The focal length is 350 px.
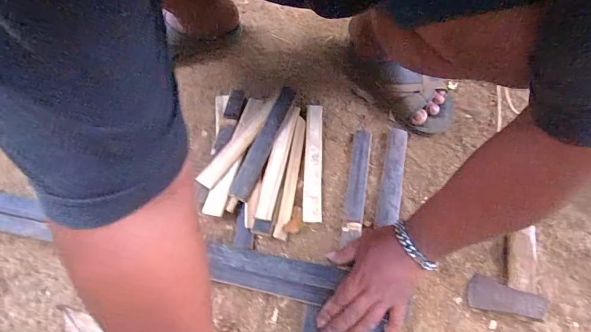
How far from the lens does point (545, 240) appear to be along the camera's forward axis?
0.496m

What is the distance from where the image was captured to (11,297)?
49.0 cm

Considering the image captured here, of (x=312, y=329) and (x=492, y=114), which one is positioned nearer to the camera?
(x=312, y=329)

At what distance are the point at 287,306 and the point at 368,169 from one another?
0.246m

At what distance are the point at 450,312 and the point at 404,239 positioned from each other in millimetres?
138

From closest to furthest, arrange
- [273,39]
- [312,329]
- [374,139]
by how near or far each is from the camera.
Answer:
1. [312,329]
2. [374,139]
3. [273,39]

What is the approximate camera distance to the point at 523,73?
0.275 meters

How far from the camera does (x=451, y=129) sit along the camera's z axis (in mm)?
599

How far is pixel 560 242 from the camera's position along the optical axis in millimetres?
493

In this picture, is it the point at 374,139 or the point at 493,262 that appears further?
the point at 374,139

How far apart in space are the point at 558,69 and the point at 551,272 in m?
0.357

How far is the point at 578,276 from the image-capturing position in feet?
1.546

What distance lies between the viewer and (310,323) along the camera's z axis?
0.457 m

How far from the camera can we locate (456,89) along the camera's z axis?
0.644 metres

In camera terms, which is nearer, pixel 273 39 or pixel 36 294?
pixel 36 294

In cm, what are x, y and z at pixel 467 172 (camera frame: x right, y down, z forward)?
(17.9, 0.7, 35.1)

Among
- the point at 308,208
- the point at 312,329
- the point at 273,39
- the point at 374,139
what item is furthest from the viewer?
the point at 273,39

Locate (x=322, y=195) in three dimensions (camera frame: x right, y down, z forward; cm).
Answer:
(4.4, 4.6, 54.5)

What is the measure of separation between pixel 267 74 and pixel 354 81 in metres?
0.169

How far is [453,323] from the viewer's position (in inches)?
17.74

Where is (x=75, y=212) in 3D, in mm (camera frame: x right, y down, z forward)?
(-130, 28, 213)

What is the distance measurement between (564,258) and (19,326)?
752 millimetres

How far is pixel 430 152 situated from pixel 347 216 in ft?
0.621
